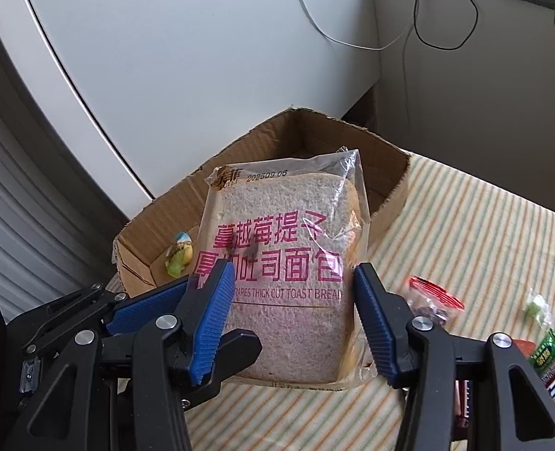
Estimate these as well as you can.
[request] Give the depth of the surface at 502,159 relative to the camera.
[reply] Roughly 20.8 inches from the viewpoint.
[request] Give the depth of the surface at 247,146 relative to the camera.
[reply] Roughly 12.1 inches from the viewpoint.
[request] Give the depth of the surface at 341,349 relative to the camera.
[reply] Roughly 4.1 inches from the viewpoint.
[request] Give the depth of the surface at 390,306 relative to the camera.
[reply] Roughly 3.4 inches from the viewpoint.
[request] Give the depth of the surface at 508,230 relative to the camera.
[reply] Roughly 8.5 inches from the viewpoint.
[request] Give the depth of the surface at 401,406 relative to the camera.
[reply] Roughly 6.6 inches from the viewpoint.
